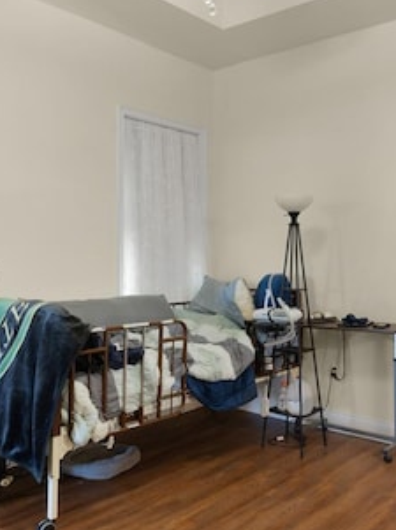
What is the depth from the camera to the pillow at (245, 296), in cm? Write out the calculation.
Edge pixels: (241, 277), (245, 319)
True size across the view ≈ 27.1 cm
Size in the image = √((245 − 241)² + (319 − 277)²) = 42 px
Focal length ≈ 560 px
Depth = focal length × true size ÷ size in the image = 560 × 27.1 ÷ 42 = 361.3 cm
